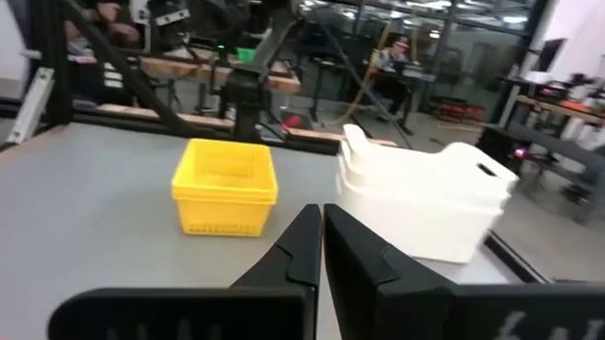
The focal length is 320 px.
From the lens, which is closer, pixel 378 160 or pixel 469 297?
pixel 469 297

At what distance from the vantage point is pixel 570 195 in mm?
2914

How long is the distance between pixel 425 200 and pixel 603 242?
278.6 cm

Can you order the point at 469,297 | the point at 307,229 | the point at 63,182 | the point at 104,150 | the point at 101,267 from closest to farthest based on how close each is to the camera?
the point at 469,297, the point at 307,229, the point at 101,267, the point at 63,182, the point at 104,150

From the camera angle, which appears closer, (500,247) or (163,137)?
(500,247)

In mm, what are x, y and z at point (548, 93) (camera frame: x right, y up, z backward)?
(2415, 754, -3174)

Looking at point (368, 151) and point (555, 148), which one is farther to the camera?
point (555, 148)

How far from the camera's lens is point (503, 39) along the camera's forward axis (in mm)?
4133

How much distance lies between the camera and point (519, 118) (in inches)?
134.26

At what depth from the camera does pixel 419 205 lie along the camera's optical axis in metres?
0.38

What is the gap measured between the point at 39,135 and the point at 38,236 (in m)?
0.31

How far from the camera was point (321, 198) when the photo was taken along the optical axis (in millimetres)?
511

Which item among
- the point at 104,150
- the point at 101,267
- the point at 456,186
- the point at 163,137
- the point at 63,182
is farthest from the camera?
the point at 163,137

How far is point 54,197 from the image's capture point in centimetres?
39.3

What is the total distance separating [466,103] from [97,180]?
481.4 centimetres

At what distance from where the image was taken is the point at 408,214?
0.38 metres

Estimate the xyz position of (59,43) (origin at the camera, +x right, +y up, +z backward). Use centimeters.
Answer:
(-42.8, 22.3, -55.6)

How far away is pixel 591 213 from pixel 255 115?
297.0 cm

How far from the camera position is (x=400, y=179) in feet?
1.20

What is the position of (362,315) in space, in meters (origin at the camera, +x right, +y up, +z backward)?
(0.013, -0.031, -0.069)

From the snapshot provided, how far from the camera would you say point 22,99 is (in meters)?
0.63

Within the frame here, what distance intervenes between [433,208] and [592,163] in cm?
290.2

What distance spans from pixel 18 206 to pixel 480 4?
16.258 feet
